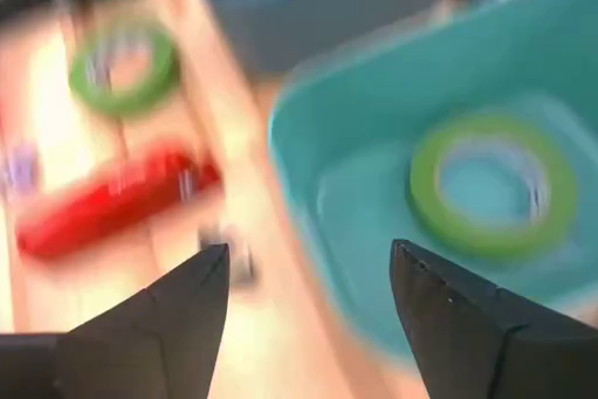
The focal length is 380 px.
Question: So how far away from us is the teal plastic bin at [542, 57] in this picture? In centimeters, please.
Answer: About 30.3 centimeters

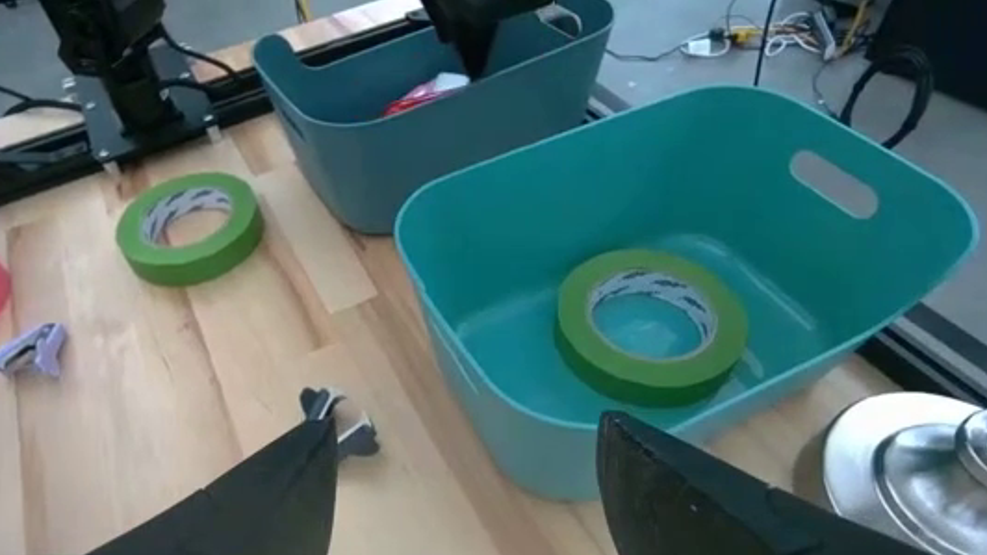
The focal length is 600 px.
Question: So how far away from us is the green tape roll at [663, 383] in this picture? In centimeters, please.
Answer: About 36.3 centimeters

